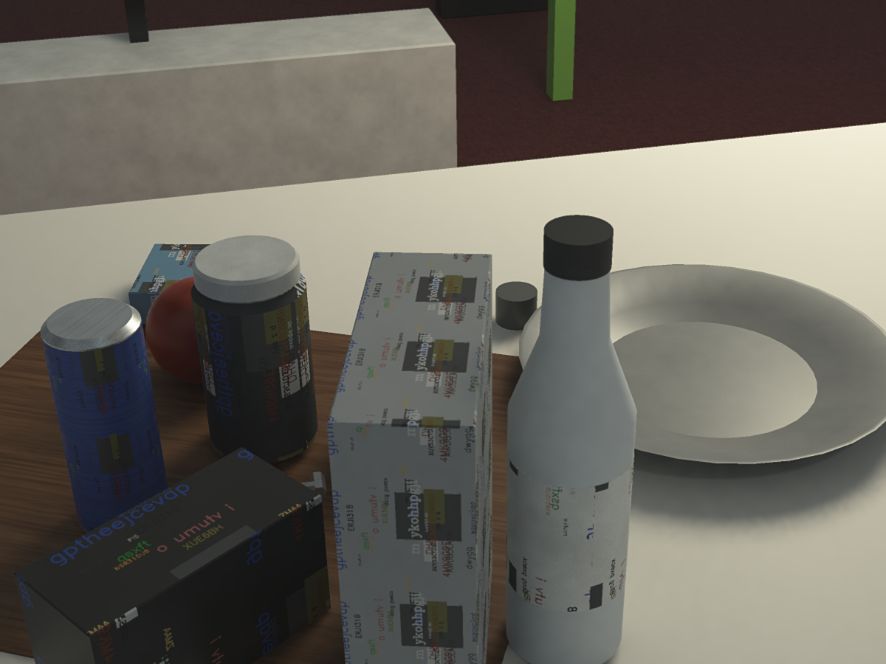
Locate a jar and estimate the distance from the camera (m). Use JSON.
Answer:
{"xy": [255, 347], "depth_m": 0.757}

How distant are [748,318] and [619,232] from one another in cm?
17.6

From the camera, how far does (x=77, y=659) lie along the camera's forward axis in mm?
593

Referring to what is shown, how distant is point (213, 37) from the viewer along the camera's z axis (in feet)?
8.000

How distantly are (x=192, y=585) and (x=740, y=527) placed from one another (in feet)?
1.052

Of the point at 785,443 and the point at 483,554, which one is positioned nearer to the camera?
the point at 483,554

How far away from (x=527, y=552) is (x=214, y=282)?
0.810 feet

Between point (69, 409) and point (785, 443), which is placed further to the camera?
point (785, 443)

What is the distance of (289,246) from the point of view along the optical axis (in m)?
0.777

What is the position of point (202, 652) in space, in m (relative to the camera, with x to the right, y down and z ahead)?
(-0.116, 0.155, 0.630)

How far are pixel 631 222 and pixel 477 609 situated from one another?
60.6 cm

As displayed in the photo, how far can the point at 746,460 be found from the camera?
2.505 feet

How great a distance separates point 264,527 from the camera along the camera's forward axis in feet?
2.077

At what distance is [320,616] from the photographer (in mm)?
689

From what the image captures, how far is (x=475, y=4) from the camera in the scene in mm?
3732

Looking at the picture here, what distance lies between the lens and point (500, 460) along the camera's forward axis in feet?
2.652

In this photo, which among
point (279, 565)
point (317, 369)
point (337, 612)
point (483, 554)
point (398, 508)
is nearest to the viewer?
point (398, 508)

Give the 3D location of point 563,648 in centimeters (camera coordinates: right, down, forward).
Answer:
(6.0, 15.6, 64.4)
